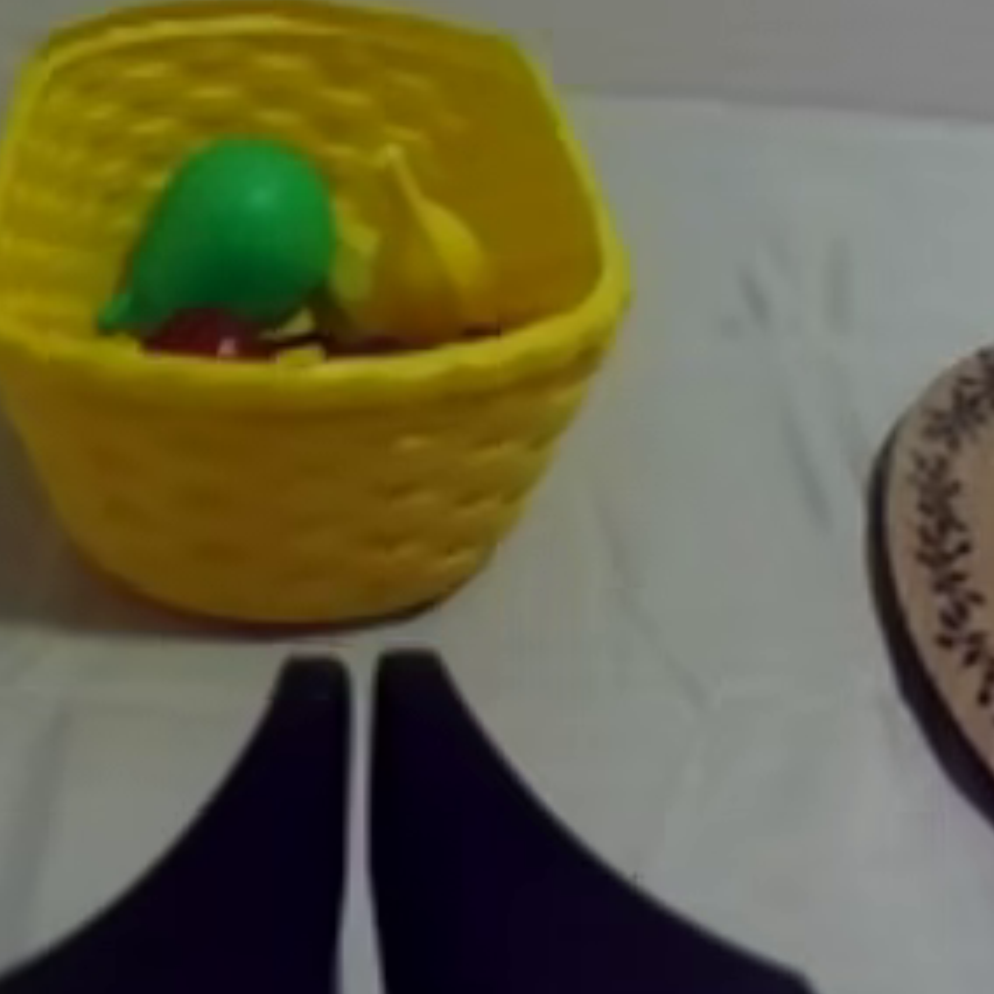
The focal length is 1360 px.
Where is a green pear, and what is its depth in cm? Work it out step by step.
Pixel: (232, 236)
Edges: (141, 234), (337, 234)
Size in the image = 337 - 141 = 196 px
True size: about 7.0 cm
Depth = focal length * true size / size in the image = 1360 * 7.0 / 196 = 48.6 cm
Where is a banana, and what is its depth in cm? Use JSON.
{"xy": [421, 253], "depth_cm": 47.3}
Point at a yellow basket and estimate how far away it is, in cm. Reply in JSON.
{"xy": [274, 481], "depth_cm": 34.8}
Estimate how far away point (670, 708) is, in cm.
37.2
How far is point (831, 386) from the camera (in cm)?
49.1
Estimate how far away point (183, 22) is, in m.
0.505
